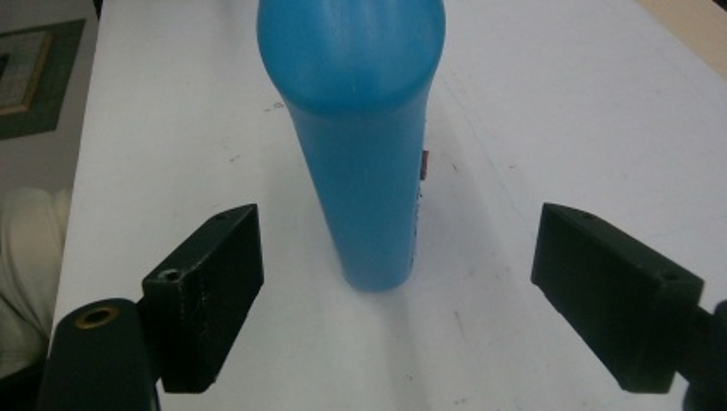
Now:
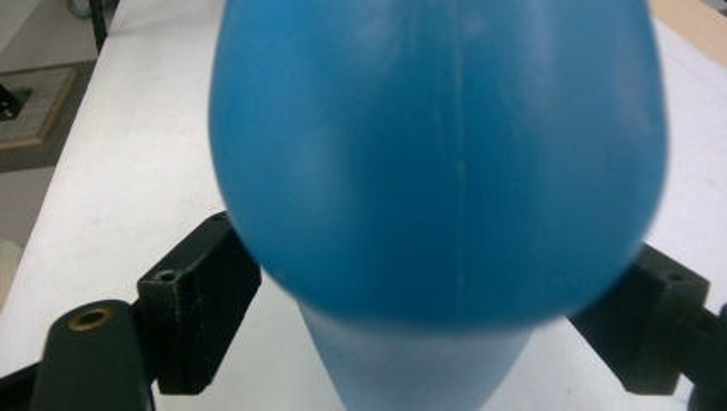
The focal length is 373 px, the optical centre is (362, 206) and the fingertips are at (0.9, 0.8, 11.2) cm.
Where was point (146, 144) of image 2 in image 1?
[159, 95]
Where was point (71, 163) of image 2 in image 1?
[97, 113]
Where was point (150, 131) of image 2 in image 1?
[159, 83]
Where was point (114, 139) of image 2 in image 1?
[129, 92]
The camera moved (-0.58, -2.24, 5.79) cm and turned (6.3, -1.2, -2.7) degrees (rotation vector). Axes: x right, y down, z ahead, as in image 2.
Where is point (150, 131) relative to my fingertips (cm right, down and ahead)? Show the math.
Match in image 1: (159, 83)
Lens distortion: small
With the camera's turn undone = (159, 83) rotated by (-6.3, 1.2, 2.7) degrees = (180, 119)
Shift in x = 180 − 150 = 30 px
Pixels from centre = 180 − 362 = -182 px
Depth = (focal length × move right − pixels from centre × move ahead) ÷ shift = (373 × (-0.58) − (-182) × 5.79) ÷ 30 = (-216.34 − (-1053.78)) ÷ 30 = 837.44 ÷ 30 = 27.9 cm
Right of the camera ≈ -16.1 cm
Down from the camera ≈ -5.7 cm
Offset = (right, down, depth) − fingertips = (-16.1, -5.7, 27.9) − (0.9, 0.8, 11.2) = (-17.0, -6.5, 16.7) cm
Is that point where the fingertips would close? no
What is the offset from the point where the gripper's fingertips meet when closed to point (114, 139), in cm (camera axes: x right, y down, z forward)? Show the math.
Match in image 1: (129, 92)
Lens distortion: small
With the camera's turn undone = (129, 92) rotated by (-6.3, 1.2, 2.7) degrees = (150, 127)
Shift in x = 150 − 114 = 36 px
Pixels from centre = 150 − 362 = -212 px
Depth = (focal length × move right − pixels from centre × move ahead) ÷ shift = (373 × (-0.58) − (-212) × 5.79) ÷ 36 = (-216.34 − (-1227.48)) ÷ 36 = 1011.14 ÷ 36 = 28.1 cm
Right of the camera ≈ -18.9 cm
Down from the camera ≈ -5.1 cm
Offset = (right, down, depth) − fingertips = (-18.9, -5.1, 28.1) − (0.9, 0.8, 11.2) = (-19.8, -5.9, 16.9) cm
Is that point where the fingertips would close? no
